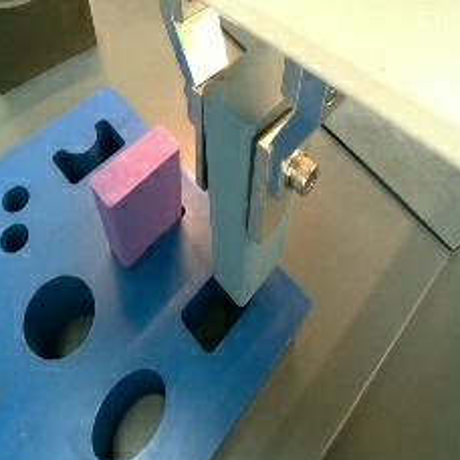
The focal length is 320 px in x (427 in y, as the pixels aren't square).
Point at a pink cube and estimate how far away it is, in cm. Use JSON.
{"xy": [136, 192], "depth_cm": 17.9}
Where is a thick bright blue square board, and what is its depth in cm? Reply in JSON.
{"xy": [47, 420], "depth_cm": 17.3}
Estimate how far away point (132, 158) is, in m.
0.184
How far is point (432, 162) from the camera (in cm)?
30.3
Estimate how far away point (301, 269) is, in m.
0.281
